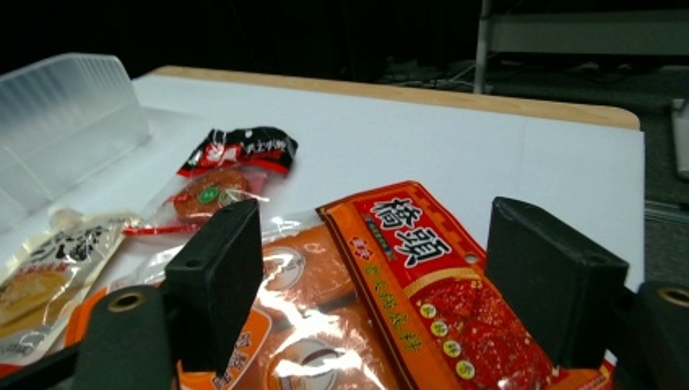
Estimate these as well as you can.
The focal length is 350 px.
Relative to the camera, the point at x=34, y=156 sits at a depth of 33.1 centimetres.
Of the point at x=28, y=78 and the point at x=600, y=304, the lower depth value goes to the point at x=600, y=304.
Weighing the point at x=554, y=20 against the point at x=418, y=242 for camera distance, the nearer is the point at x=418, y=242.
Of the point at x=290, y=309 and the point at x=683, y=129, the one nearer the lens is the point at x=290, y=309.
